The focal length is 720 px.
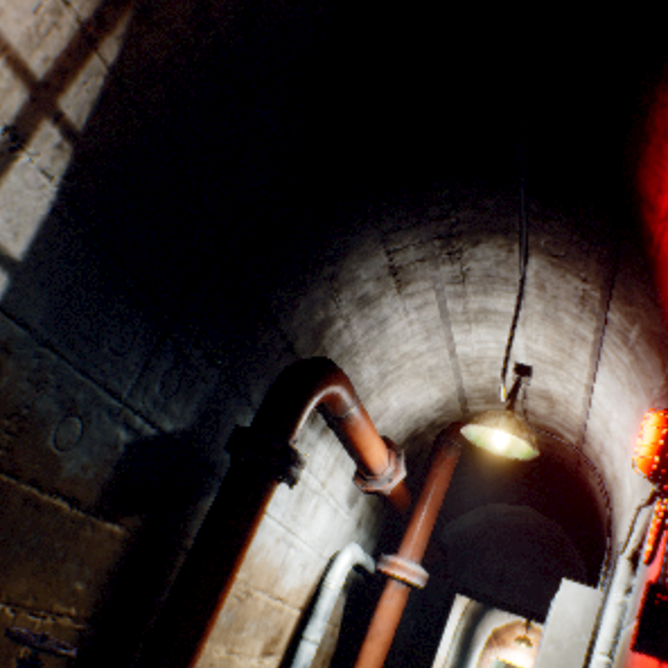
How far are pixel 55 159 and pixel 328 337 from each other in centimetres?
183

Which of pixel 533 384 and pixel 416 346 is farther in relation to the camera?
pixel 533 384

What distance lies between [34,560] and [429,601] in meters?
6.40

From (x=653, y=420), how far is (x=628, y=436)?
81.0 inches

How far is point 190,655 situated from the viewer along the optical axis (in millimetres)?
2737

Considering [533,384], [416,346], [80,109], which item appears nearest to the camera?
[80,109]

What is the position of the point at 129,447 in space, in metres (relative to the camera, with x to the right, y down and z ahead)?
(-0.66, 0.39, 2.45)

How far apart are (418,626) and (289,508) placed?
15.4 feet

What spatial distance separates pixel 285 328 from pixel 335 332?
17.3 inches

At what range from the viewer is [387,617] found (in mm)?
4737

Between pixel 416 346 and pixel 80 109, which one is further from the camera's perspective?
pixel 416 346

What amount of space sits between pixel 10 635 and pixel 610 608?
2925 mm

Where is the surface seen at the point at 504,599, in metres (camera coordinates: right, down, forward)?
(1.91, 2.96, 7.59)

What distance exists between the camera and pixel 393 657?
7.11 meters

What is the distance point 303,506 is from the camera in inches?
155

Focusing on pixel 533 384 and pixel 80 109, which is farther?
pixel 533 384

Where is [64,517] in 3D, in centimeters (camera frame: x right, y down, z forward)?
(-80, 57, 224)

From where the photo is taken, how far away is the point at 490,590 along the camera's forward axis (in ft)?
25.2

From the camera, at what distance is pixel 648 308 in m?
2.83

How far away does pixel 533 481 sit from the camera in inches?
249

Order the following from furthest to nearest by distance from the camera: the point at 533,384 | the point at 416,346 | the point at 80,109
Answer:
the point at 533,384, the point at 416,346, the point at 80,109

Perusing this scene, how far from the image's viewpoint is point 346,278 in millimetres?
3393

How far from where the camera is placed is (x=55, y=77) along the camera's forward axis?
187cm
